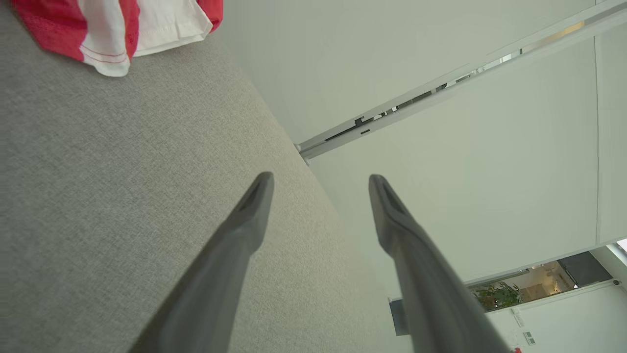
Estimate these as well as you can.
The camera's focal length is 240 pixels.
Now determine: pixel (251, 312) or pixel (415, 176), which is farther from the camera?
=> pixel (415, 176)
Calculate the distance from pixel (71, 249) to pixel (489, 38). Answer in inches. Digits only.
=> 38.1
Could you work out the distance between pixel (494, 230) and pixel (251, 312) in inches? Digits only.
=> 49.3
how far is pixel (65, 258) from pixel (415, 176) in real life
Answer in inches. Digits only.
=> 39.3
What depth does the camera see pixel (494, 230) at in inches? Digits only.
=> 42.7
